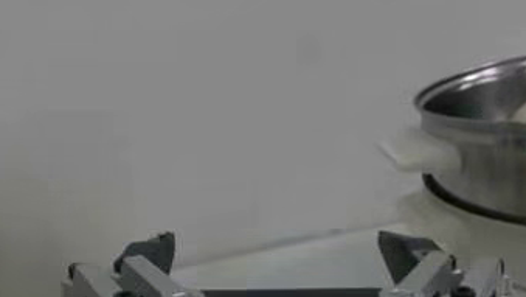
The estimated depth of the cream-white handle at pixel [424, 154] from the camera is 398 mm.
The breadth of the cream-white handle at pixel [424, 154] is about 62 mm.
